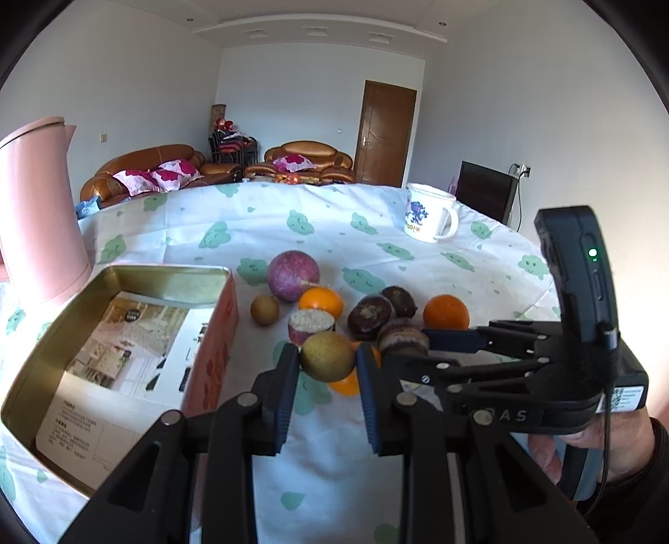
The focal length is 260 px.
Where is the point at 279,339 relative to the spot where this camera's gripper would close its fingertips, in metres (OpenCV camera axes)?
(-0.040, 0.010, 0.081)

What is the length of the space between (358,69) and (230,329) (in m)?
4.653

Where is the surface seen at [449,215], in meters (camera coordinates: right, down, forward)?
(0.225, -0.132, 0.422)

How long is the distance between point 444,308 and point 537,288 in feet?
0.955

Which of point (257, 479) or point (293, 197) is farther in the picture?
point (293, 197)

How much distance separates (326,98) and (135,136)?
9.682ft

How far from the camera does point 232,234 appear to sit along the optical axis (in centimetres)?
37.2

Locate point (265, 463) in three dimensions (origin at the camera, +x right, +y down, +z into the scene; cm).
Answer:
(-3.6, 10.3, 12.1)

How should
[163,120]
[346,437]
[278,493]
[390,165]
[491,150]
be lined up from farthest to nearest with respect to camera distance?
[390,165] → [163,120] → [491,150] → [346,437] → [278,493]

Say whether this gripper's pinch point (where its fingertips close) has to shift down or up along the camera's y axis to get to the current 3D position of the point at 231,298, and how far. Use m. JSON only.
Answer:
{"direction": "up", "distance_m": 0.025}

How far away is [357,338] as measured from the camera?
0.220 m

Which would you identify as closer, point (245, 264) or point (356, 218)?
point (245, 264)

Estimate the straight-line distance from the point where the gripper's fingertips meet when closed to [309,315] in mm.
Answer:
65

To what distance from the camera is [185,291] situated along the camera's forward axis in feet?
0.718

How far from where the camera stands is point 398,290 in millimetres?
250

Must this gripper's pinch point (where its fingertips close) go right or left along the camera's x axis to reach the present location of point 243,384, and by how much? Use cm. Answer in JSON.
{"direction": "left", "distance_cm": 6.0}

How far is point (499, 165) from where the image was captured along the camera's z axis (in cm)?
151.1

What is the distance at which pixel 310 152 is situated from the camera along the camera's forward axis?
11.442 ft

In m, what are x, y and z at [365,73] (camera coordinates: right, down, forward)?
(0.631, -3.510, 3.098)

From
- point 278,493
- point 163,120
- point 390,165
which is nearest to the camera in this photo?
point 278,493

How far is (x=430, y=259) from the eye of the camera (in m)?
0.388

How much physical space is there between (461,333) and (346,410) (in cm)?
10.4

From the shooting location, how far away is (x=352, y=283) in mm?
299

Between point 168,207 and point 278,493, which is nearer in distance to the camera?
point 278,493

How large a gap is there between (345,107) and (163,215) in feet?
13.875

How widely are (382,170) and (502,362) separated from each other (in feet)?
14.421

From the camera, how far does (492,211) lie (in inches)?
53.66
